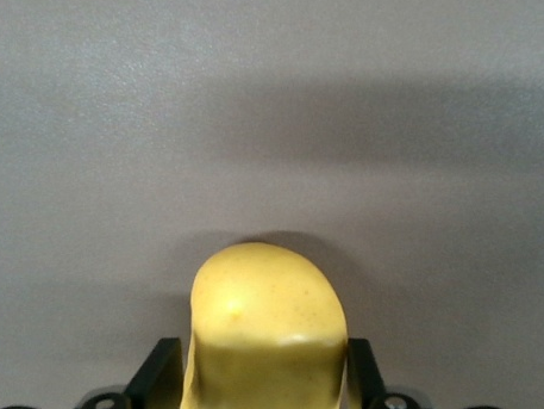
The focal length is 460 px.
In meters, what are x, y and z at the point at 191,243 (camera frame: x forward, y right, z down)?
(0.175, -0.030, 0.015)

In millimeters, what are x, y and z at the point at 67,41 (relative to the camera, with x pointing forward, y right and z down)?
(163, -71, -57)

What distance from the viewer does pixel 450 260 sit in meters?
0.171

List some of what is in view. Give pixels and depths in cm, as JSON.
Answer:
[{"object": "potato", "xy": [263, 367], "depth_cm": 14.0}]

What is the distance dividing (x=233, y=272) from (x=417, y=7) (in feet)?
0.353

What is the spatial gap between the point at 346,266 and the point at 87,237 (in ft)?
0.325

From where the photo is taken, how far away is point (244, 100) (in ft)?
0.538

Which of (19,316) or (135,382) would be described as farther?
(19,316)

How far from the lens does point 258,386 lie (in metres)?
0.142

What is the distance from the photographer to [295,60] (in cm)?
16.0

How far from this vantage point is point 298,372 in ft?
0.467

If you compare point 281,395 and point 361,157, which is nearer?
point 281,395

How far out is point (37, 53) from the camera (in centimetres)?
16.5

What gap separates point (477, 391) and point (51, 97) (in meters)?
0.198

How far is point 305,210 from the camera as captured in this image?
0.559 ft

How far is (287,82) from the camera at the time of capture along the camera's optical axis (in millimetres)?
162

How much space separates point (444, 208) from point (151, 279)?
11.4 cm
